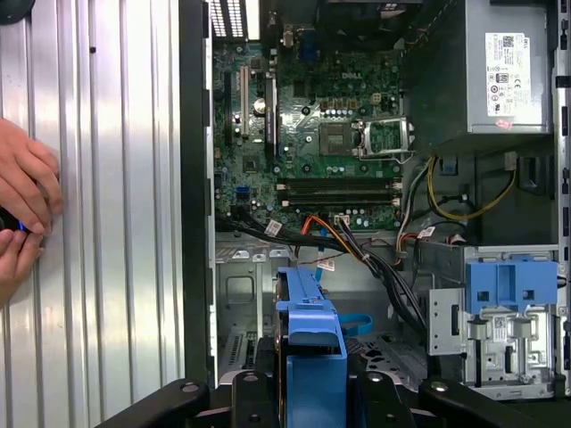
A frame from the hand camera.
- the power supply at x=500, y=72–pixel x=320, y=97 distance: 0.206 meters.
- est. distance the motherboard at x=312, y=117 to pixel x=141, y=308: 0.339 meters.
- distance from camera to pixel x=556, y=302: 0.318 meters.
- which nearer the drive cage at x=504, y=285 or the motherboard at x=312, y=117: The drive cage.
